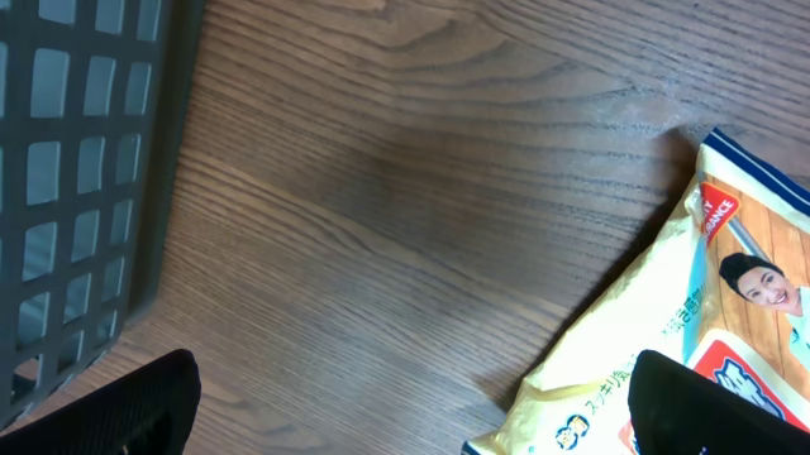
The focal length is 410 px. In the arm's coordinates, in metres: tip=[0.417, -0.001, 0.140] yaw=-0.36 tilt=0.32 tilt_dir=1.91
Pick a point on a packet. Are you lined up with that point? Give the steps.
Packet: at (706, 301)
Spot straight below the gripper: (458, 235)
Offset right in the picture: about 0.119 m
Offset up in the picture: about -0.018 m
Picture right, in the arm's axes = (cos(yaw), sin(yaw)) = (cos(-0.36), sin(-0.36)) = (0.936, -0.352)
Picture up, in the arm's axes = (-sin(yaw), cos(yaw)) = (0.352, 0.936)
Move = offset right * picture right + offset up * picture up = 0.119 * (0.936, -0.352) + (-0.018) * (0.352, 0.936) = (0.105, -0.059) m
Goal = tip + move = (0.417, -0.001) + (0.105, -0.059) = (0.522, -0.060) m
Distance to move = sqrt(0.105^2 + (-0.059)^2) = 0.120 m
Lined up (within 0.02 m)? 0.120 >= 0.02, so no
